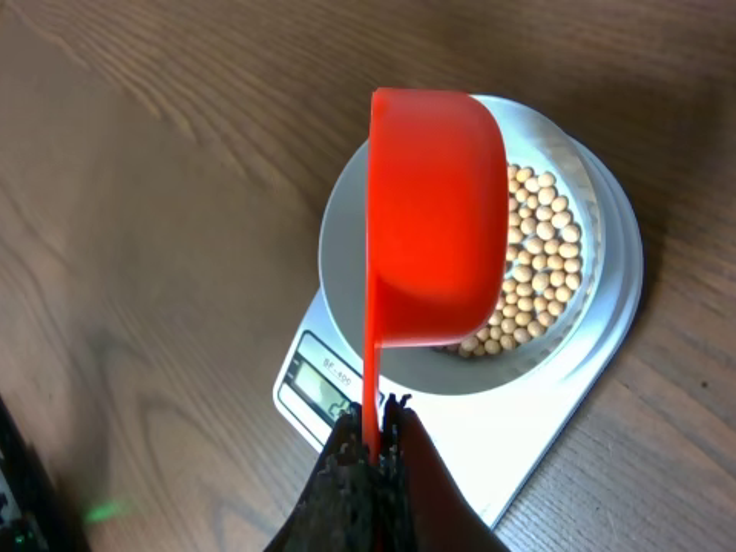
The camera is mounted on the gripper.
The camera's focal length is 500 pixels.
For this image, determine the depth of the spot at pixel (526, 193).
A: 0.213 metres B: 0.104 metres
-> A
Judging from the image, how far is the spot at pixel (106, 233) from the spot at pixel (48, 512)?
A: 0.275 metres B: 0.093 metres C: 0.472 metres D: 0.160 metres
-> A
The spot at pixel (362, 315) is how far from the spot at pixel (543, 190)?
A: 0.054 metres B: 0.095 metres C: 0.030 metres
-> B
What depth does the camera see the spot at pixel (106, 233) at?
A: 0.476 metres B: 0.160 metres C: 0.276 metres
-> A
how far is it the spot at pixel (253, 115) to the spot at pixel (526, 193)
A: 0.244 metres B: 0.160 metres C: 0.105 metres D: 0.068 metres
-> A
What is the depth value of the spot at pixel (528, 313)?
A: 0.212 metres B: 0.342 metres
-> A
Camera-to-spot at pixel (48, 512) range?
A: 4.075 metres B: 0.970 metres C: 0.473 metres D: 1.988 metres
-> C
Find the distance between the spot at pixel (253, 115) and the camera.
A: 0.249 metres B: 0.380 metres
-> B
